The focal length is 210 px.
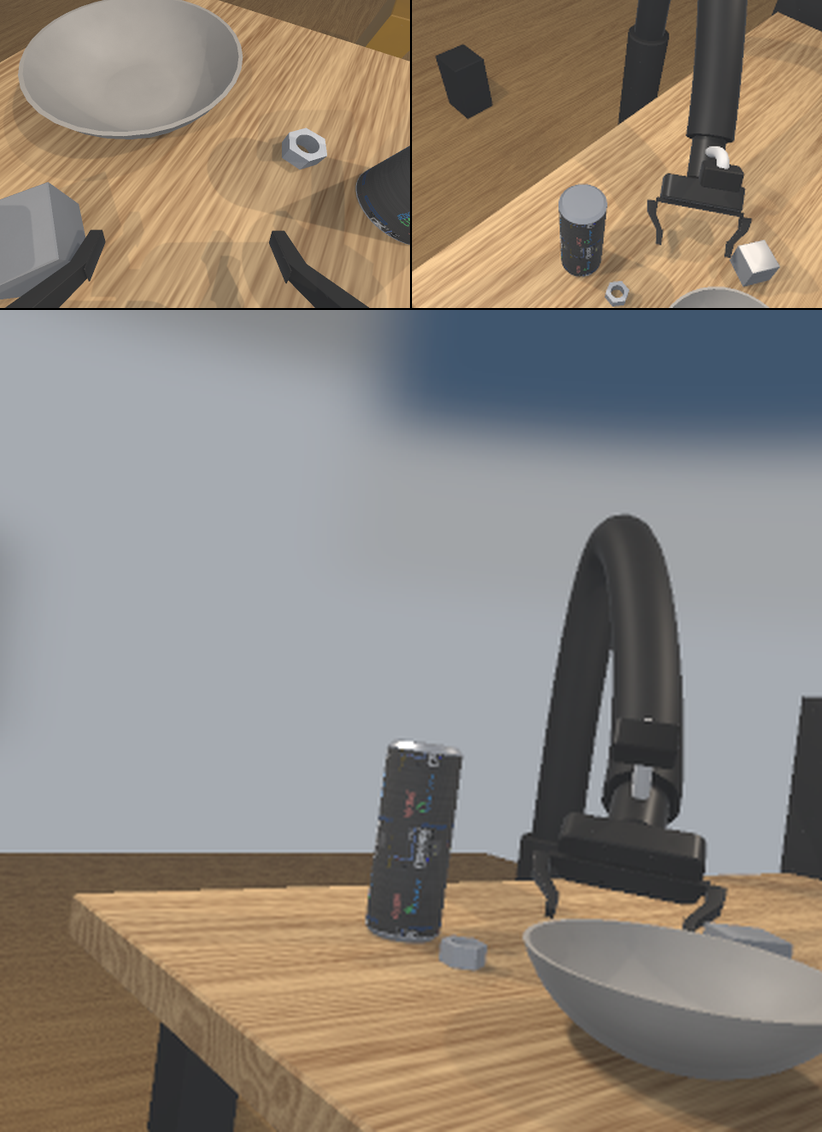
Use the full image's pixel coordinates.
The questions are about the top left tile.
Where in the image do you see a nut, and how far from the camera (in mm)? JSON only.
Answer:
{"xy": [307, 143], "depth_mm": 173}

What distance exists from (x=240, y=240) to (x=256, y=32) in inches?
9.28

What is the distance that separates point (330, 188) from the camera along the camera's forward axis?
16.2cm

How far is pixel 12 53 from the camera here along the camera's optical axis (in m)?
1.421

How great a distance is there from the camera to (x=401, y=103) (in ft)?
0.701

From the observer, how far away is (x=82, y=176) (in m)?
0.144

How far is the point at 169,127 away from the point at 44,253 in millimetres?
85

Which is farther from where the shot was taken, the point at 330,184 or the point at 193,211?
the point at 330,184

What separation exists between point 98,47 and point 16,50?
194.7 centimetres

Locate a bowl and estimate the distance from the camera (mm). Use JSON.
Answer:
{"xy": [130, 67], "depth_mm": 202}

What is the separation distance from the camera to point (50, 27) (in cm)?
16.1

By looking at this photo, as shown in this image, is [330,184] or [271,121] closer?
[330,184]

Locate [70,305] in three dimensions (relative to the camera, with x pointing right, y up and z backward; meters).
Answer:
(-0.074, -0.083, -0.107)

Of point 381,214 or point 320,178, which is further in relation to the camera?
point 320,178

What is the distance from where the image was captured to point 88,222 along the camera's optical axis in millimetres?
129

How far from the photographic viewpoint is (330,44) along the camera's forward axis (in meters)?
0.254

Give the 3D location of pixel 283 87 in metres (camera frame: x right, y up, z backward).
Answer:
(0.074, 0.064, -0.212)

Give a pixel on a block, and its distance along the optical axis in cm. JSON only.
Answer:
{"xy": [16, 244], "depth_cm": 8.5}

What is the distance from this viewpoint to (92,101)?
17.4 centimetres
